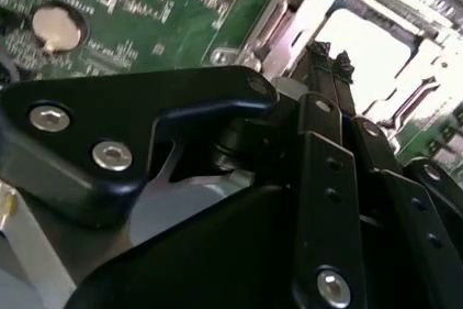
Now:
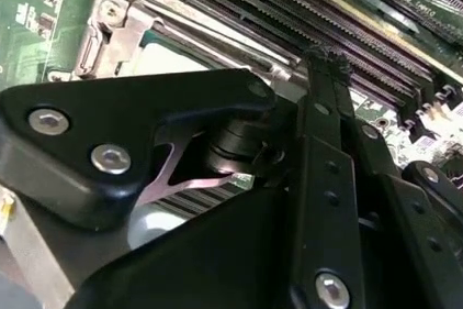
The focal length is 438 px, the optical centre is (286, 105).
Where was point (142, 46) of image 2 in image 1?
[327, 14]
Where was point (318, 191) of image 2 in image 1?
on the gripper
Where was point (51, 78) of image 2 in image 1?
[212, 57]
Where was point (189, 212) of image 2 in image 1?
hidden
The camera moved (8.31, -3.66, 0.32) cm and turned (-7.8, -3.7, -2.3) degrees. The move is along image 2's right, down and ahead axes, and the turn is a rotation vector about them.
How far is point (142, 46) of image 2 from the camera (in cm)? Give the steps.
Same point in image 1: (327, 14)
Lens distortion: small
Without the rotation = (327, 14) rotated by (7.8, 3.7, 2.3) degrees = (363, -49)
Disparity in x = 363 - 142 = 221 px
Pixels from centre = 363 - 286 = 77 px
Depth = (focal length * move right - pixels from centre * move ahead) / disparity = (438 * 8.31 - 77 * 0.32) / 221 = (3639.78 - 24.64) / 221 = 3615.14 / 221 = 16.4 cm
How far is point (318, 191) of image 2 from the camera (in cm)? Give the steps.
Same point in image 1: it moves with the camera, so can't triangulate
Depth by eye: about 8.1 cm
